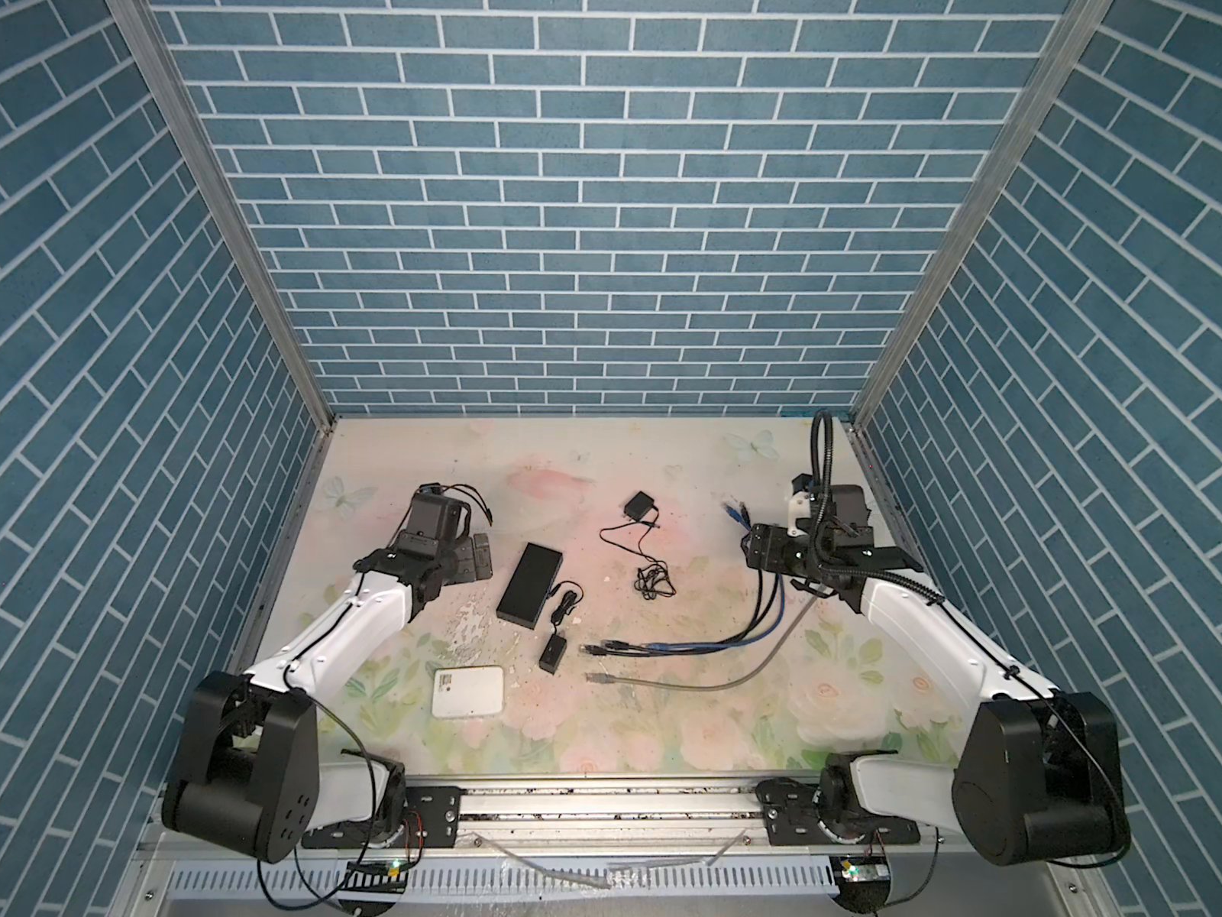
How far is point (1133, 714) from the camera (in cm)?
66.4
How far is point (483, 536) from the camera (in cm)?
83.5
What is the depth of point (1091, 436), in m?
0.72
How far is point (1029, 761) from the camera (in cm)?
41.6
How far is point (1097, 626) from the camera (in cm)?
71.2
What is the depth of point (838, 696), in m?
0.86
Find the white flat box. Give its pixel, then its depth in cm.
(456, 690), 84.4 cm
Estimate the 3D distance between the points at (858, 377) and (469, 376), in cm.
83.4
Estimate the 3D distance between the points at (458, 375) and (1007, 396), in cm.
97.6
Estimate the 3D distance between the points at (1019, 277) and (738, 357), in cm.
45.9
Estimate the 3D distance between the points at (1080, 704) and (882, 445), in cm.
86.3
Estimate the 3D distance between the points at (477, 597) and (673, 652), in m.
0.34
